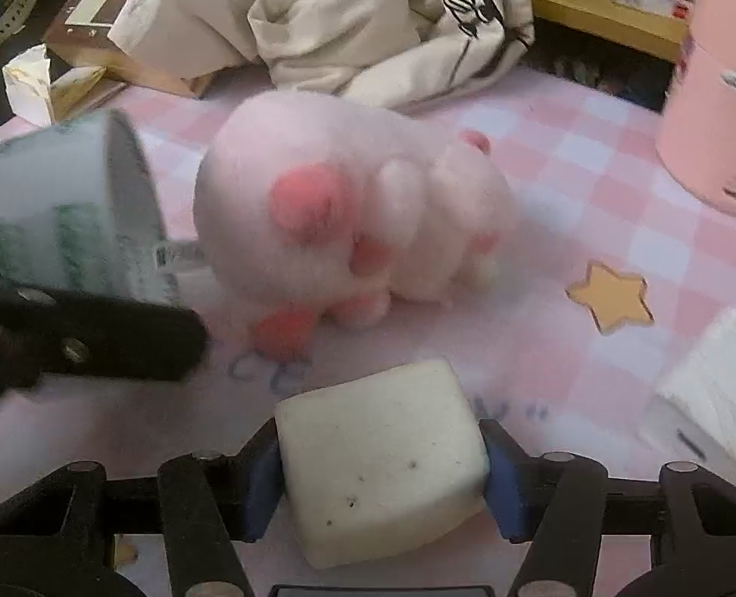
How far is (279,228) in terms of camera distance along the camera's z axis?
0.147 meters

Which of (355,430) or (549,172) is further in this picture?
(549,172)

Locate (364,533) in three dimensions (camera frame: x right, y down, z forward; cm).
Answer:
(-0.1, 5.0, 11.5)

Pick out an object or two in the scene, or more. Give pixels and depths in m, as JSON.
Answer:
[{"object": "white eraser block", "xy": [379, 462], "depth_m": 0.122}, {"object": "white charger", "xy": [728, 390], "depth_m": 0.149}, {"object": "pink plush toy", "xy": [353, 216], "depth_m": 0.149}]

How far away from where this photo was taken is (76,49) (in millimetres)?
315

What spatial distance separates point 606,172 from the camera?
257 millimetres

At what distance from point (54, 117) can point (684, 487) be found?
0.365 m

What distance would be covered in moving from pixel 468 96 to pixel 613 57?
4.67 inches

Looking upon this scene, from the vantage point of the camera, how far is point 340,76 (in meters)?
0.294

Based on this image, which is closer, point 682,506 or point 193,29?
point 682,506

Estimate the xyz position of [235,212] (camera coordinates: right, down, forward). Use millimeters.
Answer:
(-37, -24, 152)

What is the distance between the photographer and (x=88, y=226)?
0.120m

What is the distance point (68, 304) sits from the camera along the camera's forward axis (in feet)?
0.350

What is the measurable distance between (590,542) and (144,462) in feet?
0.493

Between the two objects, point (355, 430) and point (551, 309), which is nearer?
point (355, 430)

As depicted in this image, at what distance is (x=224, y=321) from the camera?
0.207 m

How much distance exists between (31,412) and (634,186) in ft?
0.928

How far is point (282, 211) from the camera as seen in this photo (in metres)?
0.142
